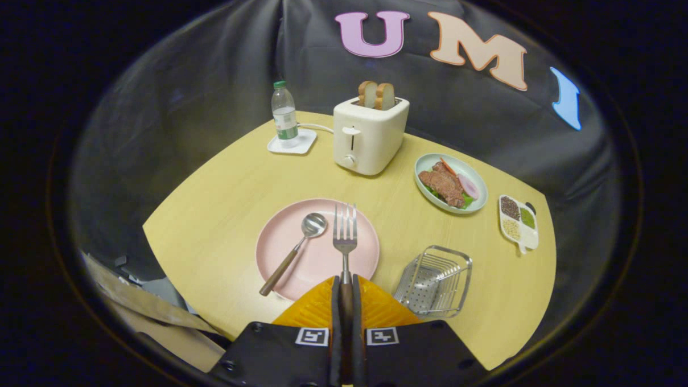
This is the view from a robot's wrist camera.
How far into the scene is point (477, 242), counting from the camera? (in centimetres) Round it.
about 31 cm

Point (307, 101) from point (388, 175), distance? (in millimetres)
about 619 mm

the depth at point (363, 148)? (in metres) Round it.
about 0.38 m

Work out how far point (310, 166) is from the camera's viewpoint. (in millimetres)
about 471 mm

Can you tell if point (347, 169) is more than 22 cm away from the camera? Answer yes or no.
yes

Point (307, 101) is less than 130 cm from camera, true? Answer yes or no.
yes

